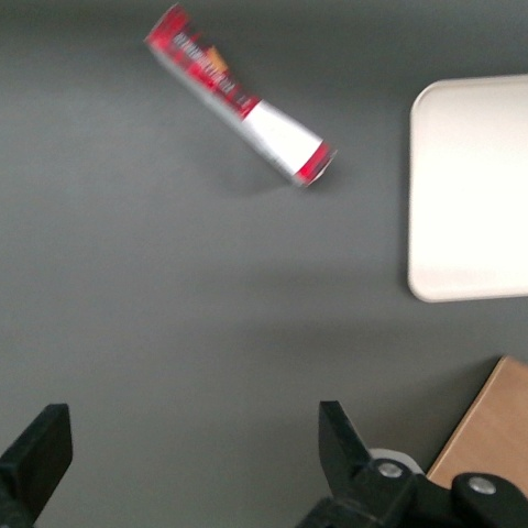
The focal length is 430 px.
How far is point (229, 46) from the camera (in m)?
0.496
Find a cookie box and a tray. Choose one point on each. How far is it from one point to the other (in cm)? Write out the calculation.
Cookie box: at (237, 98), depth ≈ 40.9 cm
Tray: at (495, 187), depth ≈ 52.8 cm
Gap in the image plane ≈ 33.2 cm
Depth gap = 52.8 − 40.9 = 11.9 cm
Straight-line distance = √(gap in the image plane² + depth gap²) = √(33.2² + 11.9²) = 35.3 cm
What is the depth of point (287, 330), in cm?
56.4
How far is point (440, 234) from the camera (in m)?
0.539
